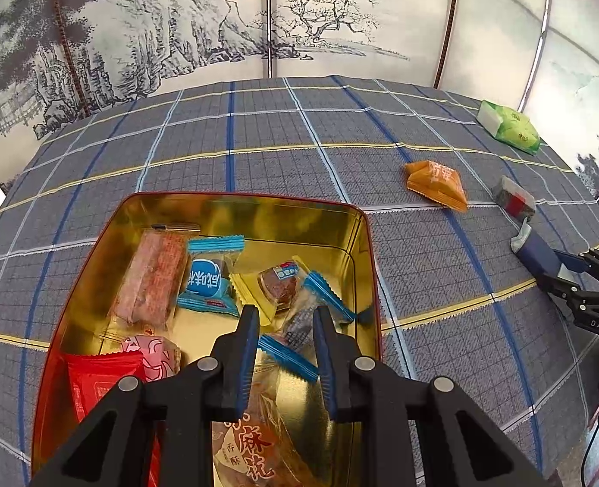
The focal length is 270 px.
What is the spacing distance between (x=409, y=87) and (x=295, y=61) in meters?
0.289

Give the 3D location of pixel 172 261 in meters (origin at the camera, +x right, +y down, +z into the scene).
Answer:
(-0.089, 0.013, 0.172)

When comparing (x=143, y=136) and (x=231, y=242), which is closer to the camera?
(x=231, y=242)

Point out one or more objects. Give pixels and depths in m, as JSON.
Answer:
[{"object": "blue-edged wrapper", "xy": [289, 355], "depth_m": 0.139}, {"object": "yellow-wrapped sweet", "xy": [275, 284], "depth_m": 0.159}, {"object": "red packet", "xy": [95, 384], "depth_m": 0.096}, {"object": "blue sachet", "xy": [208, 281], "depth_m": 0.158}, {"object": "long pinkish bar", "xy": [149, 281], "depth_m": 0.160}]

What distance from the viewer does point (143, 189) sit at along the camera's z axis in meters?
0.247

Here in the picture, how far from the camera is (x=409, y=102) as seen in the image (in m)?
0.432

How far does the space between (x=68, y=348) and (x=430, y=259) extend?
27.6 centimetres

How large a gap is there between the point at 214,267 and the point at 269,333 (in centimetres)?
5.4

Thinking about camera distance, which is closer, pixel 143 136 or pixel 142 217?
pixel 142 217

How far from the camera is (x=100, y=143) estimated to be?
31.9cm

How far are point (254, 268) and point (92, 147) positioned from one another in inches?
14.56

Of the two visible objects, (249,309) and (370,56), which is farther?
(370,56)

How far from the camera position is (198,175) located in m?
0.261

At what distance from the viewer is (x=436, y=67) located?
0.585 metres

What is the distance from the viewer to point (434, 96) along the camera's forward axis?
0.493 m

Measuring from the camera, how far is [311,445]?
122mm

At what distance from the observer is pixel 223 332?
0.541 feet

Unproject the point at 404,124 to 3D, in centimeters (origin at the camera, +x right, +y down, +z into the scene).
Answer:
(16.6, -18.5, 36.2)
